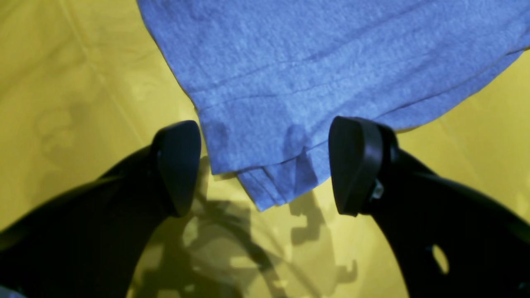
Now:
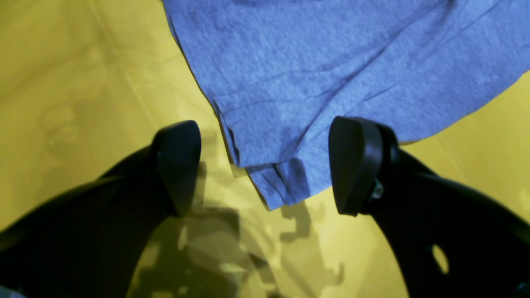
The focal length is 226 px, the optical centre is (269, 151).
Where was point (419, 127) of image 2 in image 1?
[418, 112]
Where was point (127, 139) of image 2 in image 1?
[106, 144]
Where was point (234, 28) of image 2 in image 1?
[212, 17]
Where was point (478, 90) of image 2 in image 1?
[482, 68]
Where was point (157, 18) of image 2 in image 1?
[129, 11]
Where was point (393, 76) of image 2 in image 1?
[388, 58]
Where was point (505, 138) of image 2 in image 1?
[512, 119]
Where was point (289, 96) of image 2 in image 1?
[275, 87]
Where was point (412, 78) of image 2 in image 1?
[409, 60]
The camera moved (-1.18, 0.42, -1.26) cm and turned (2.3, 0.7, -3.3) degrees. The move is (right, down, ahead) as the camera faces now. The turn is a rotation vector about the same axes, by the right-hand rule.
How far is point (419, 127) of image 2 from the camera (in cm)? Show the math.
Same point in image 1: (418, 112)
Lens distortion: small
With the camera's turn undone = (418, 112) rotated by (-2.3, -0.7, 3.3) degrees = (415, 130)
Shift in x = 415 - 419 = -4 px, too small to triangulate
Depth by eye ≈ 20.7 cm
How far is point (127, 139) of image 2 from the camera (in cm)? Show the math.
Same point in image 1: (106, 144)
Lens distortion: small
With the camera's turn undone = (106, 144) rotated by (-2.3, -0.7, 3.3) degrees = (102, 144)
Shift in x = 102 - 127 = -25 px
Pixels from centre = 102 - 269 = -167 px
Depth = (focal length · move right - pixels from centre · move ahead) / shift = (226 · (-1.18) - (-167) · (-1.26)) / (-25) = (-266.68 - 210.42) / (-25) = -477.1 / (-25) = 19.1 cm
